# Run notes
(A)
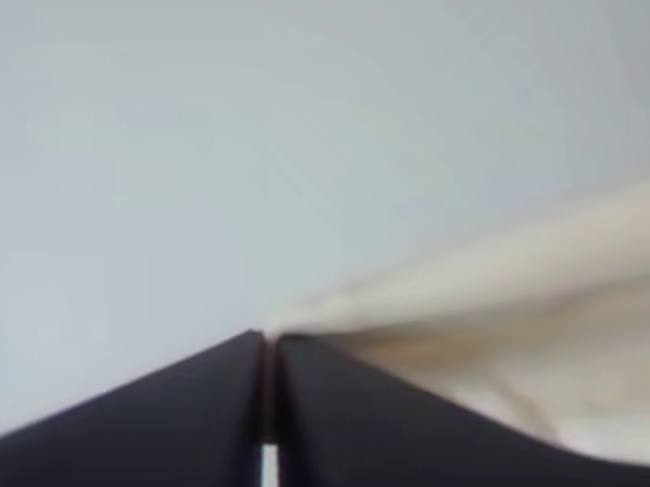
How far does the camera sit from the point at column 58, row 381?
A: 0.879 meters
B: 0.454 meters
A
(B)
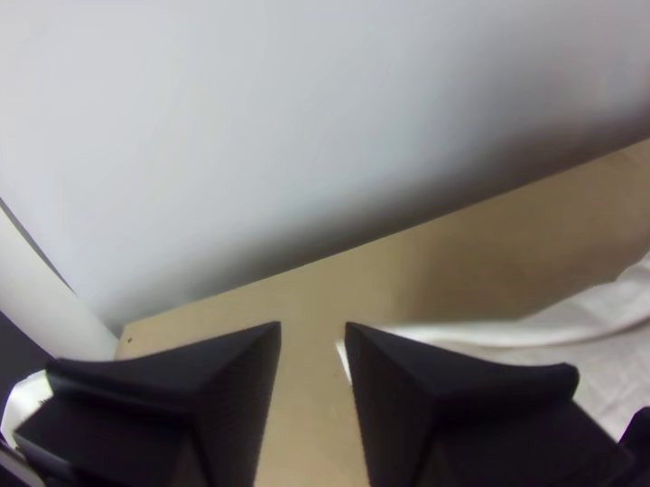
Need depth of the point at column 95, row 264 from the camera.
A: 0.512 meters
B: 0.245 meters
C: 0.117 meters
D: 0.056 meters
A
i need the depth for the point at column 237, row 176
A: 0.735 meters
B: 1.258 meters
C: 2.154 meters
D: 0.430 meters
D
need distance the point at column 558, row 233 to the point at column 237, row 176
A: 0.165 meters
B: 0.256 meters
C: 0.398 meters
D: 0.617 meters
C
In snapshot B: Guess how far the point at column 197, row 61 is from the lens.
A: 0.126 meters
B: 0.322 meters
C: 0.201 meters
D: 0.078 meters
B
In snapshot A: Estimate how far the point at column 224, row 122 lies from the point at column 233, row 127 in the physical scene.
0.012 meters
